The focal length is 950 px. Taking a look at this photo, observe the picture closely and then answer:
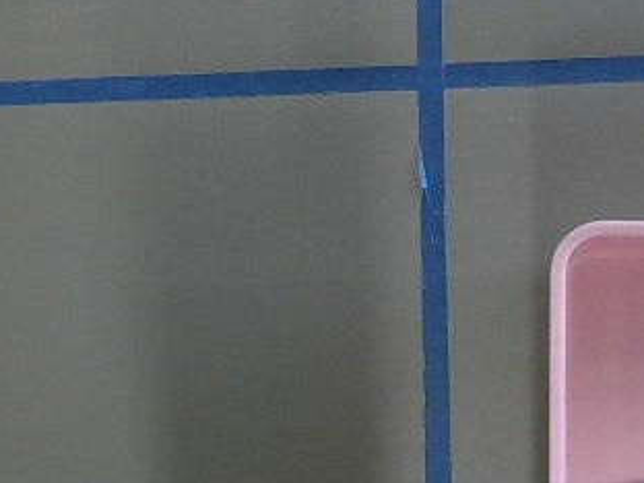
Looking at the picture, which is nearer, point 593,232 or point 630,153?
point 593,232

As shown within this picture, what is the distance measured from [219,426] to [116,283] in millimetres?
71

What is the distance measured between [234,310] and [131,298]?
4.3 cm

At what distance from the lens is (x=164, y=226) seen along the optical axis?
15.52 inches

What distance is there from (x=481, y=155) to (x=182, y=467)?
0.17 m

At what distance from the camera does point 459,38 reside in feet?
1.22

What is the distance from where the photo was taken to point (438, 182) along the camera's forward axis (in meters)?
0.37

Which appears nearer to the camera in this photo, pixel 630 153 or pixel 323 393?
pixel 630 153

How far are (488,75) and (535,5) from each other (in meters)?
0.03

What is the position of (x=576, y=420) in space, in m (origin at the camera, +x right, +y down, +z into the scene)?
(0.097, 0.068, 0.362)

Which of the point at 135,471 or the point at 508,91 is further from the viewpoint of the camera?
the point at 135,471

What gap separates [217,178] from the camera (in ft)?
1.28

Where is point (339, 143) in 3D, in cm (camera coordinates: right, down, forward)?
(0.7, -3.9, 38.0)

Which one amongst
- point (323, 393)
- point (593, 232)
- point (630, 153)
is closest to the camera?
point (593, 232)

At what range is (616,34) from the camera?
0.36 metres

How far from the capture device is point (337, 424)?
382 mm

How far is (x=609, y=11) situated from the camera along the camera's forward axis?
35.9 centimetres

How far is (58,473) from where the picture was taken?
1.325 feet

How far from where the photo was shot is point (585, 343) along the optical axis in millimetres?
361

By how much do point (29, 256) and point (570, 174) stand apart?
8.73 inches

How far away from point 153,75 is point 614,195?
0.19 m

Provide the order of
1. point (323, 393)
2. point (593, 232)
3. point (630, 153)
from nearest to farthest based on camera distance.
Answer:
point (593, 232), point (630, 153), point (323, 393)

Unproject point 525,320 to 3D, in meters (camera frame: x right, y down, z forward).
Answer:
(0.079, 0.031, 0.368)
